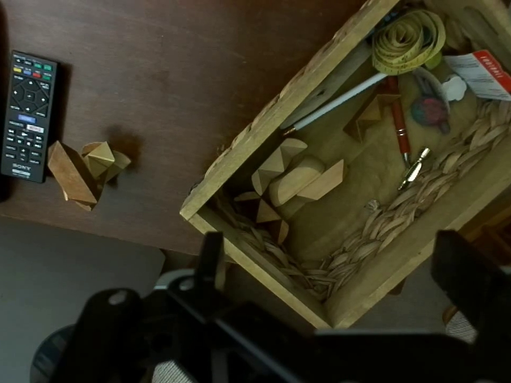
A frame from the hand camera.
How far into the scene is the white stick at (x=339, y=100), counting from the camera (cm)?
About 40.2 cm
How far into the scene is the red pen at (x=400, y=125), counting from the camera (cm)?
About 42.4 cm
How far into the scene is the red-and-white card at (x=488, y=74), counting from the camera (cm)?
About 35.7 cm
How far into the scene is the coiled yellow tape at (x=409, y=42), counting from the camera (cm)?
About 36.5 cm
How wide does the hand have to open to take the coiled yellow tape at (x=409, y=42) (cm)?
About 4.9 cm
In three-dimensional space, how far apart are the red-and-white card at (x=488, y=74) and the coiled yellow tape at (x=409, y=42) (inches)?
About 3.0 in
